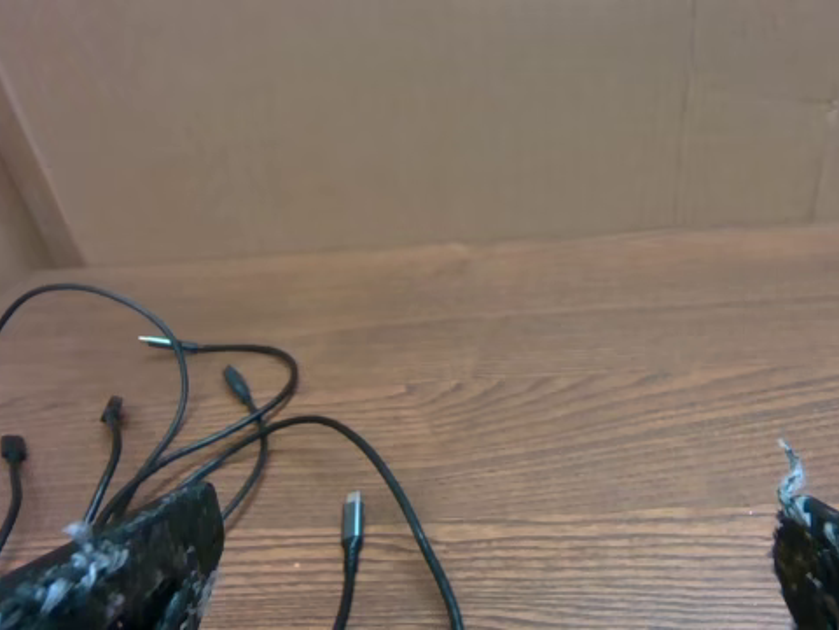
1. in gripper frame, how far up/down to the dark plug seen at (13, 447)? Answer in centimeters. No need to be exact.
Move the gripper 17cm down.
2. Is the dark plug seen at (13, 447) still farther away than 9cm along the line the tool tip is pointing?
Yes
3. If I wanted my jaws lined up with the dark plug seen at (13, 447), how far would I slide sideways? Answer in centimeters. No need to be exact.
Approximately 32cm to the left.
